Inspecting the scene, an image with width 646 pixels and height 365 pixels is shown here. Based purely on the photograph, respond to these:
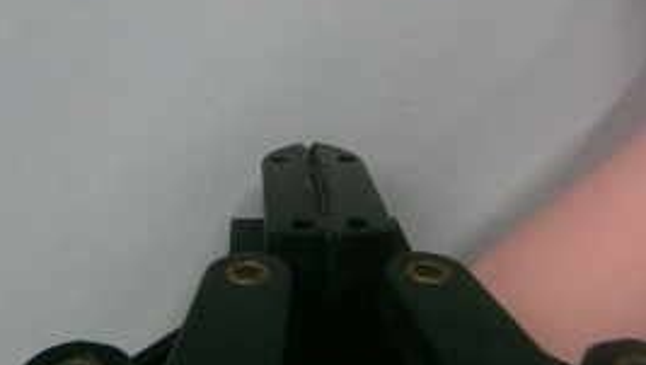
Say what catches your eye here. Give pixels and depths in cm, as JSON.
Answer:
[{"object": "pink hairbrush", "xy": [635, 250], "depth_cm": 8.4}]

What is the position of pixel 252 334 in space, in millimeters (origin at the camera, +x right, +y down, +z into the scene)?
(-9, 19, 63)

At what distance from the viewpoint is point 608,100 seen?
4.31 inches

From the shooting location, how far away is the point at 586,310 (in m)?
0.082

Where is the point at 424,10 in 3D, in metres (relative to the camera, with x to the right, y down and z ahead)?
(0.022, -0.039, 0.123)

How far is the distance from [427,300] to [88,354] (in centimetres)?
4.4

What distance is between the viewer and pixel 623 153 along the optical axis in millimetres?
100

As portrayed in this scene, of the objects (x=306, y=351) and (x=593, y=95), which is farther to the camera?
(x=593, y=95)

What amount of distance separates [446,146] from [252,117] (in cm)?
4.3

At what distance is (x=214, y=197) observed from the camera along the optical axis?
0.381 feet

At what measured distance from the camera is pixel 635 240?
0.084 meters

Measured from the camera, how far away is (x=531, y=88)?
113 mm

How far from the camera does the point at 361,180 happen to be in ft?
0.302

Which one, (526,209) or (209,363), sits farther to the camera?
(526,209)

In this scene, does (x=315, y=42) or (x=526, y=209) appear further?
(x=315, y=42)

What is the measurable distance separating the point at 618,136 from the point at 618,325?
4.1 cm

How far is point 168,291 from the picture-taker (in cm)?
11.0

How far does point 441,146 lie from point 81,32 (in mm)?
100
